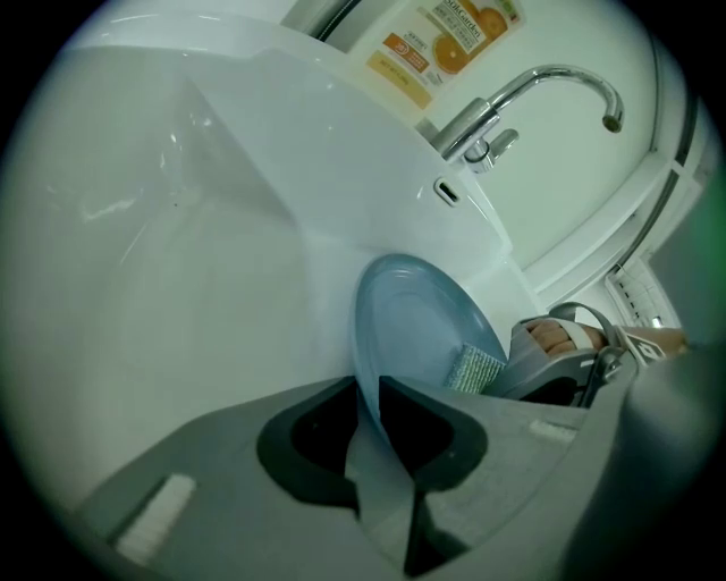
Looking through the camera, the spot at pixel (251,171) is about 10.7 centimetres away.
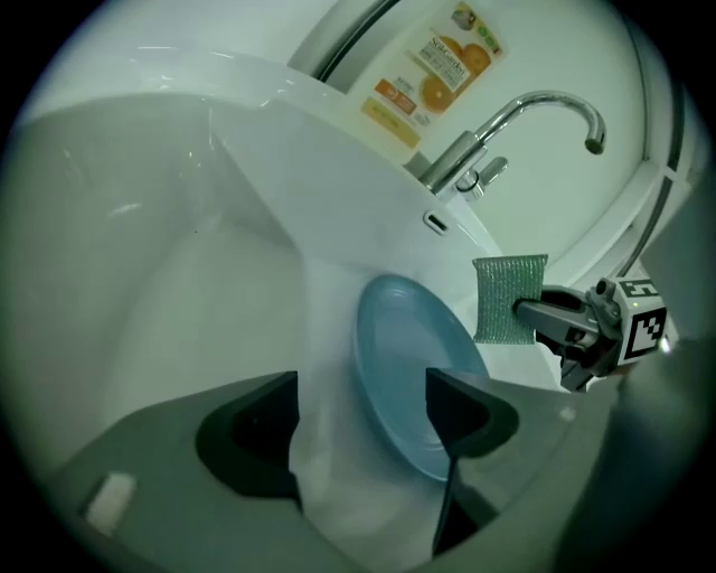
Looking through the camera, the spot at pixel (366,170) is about 14.5 centimetres away.
